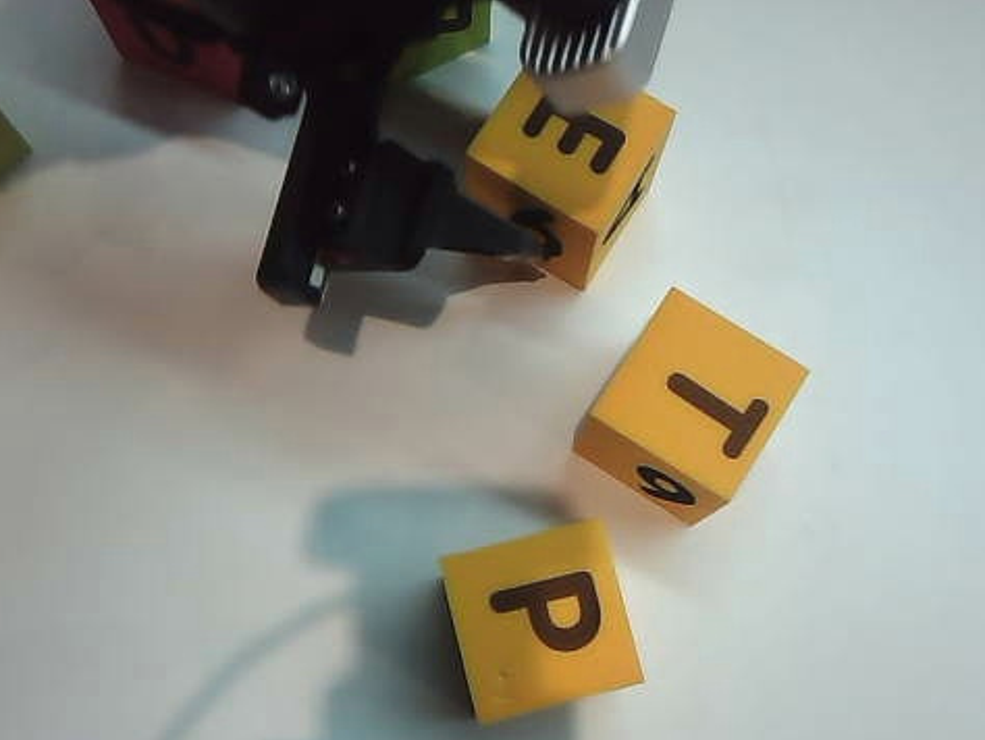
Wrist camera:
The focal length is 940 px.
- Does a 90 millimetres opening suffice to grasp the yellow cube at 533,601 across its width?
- yes
